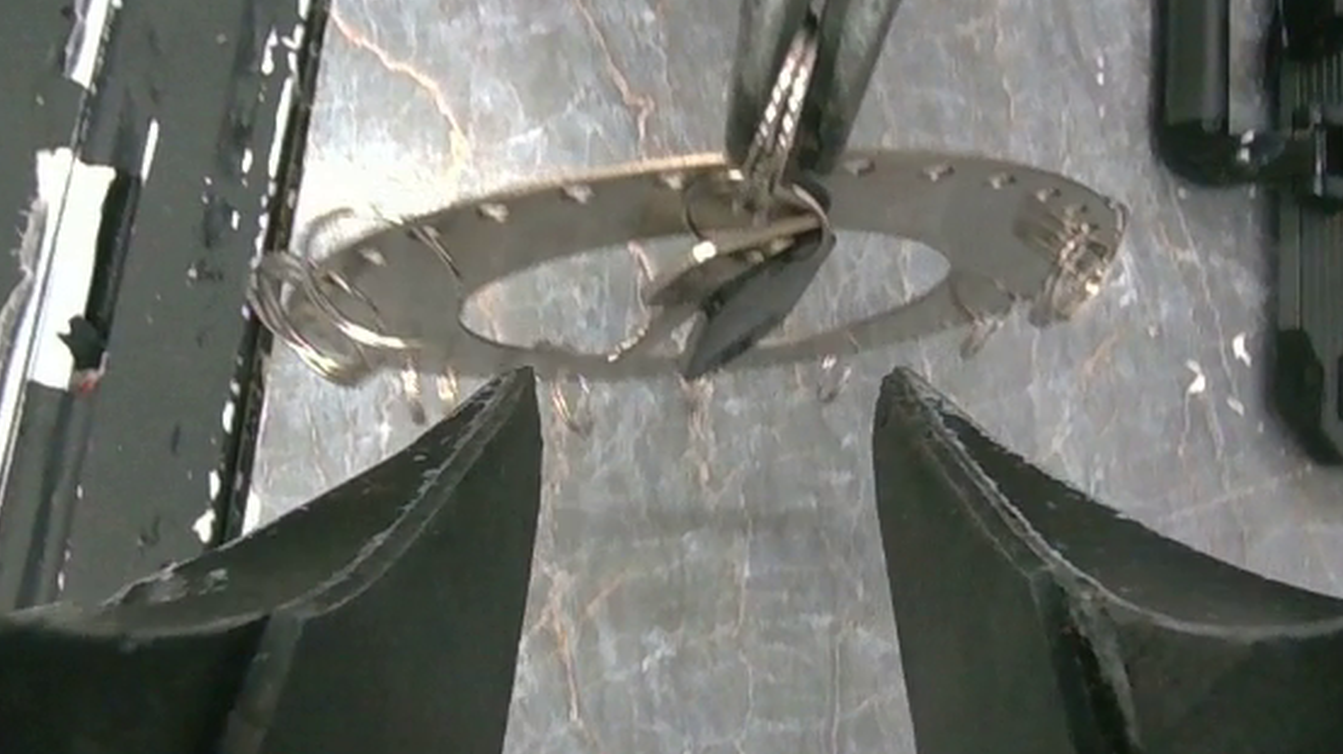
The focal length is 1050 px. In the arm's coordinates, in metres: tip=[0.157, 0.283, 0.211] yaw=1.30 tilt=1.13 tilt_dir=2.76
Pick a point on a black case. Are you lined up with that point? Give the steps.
Black case: pixel (1339, 156)
Going straight down, the gripper lands at: (573, 461)
Error right in the image ~ 0.257 m
Error up in the image ~ 0.105 m
Image right, in the arm's axes = (cos(yaw), sin(yaw)) = (cos(1.30), sin(1.30)) = (0.267, 0.964)
Image up, in the arm's axes = (-sin(yaw), cos(yaw)) = (-0.964, 0.267)
Move = error right * image right + error up * image up = 0.257 * (0.267, 0.964) + 0.105 * (-0.964, 0.267) = (-0.033, 0.276) m
New position = tip + move = (0.157, 0.283) + (-0.033, 0.276) = (0.124, 0.559) m
Length of the move = sqrt((-0.033)**2 + 0.276**2) = 0.278 m
Lined up (within 0.02 m)? 0.278 >= 0.02, so no
